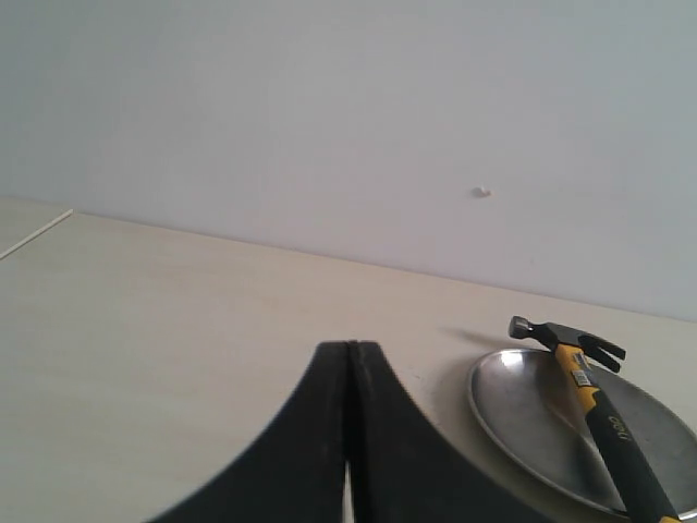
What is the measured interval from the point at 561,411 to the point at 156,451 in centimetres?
33.9

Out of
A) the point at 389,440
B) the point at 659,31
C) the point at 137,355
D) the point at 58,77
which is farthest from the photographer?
the point at 58,77

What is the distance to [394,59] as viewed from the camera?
23.53 inches

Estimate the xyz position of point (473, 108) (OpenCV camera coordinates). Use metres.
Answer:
(0.145, -0.147, 0.616)

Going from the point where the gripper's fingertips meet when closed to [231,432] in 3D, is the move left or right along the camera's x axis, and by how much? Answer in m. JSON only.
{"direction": "left", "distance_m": 0.086}

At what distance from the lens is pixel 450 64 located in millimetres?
596

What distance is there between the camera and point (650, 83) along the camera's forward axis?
23.23 inches

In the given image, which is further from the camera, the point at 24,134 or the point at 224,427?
the point at 24,134

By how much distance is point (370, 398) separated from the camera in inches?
3.54

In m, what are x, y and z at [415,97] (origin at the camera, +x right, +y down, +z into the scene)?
(0.079, -0.159, 0.615)

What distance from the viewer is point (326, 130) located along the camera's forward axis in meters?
0.639

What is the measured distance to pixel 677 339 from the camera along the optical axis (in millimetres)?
659

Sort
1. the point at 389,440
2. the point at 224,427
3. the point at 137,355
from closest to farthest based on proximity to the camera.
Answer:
the point at 389,440, the point at 224,427, the point at 137,355

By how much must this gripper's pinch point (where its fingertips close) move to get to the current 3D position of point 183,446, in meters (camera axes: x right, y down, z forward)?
(-0.115, 0.114, 0.257)

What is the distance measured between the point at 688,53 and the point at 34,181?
78.4 centimetres

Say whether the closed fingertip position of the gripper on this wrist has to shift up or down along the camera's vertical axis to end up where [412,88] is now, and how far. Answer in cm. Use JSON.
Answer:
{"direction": "up", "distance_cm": 20.0}

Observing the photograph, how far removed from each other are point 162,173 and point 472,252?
1.336 feet

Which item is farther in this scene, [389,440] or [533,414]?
[533,414]

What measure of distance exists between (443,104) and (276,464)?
0.587m

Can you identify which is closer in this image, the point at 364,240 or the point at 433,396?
the point at 433,396

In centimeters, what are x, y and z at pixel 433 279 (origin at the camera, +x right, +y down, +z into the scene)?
(11.5, 5.6, 70.2)

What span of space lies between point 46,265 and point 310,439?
1.924 feet

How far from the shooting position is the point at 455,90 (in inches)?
23.95

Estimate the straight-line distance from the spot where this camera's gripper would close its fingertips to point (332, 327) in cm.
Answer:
43.6

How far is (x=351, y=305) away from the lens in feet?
1.972

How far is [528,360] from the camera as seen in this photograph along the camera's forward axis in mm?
529

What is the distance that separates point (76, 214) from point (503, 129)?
21.57 inches
